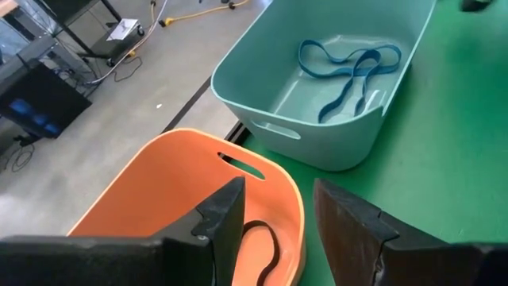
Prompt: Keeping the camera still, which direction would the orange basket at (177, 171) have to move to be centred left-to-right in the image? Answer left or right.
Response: Right

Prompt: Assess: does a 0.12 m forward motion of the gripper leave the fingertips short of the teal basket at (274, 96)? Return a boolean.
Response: True

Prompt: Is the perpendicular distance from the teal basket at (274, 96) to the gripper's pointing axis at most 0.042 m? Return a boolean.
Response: True

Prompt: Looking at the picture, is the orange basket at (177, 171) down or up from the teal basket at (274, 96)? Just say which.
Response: Down

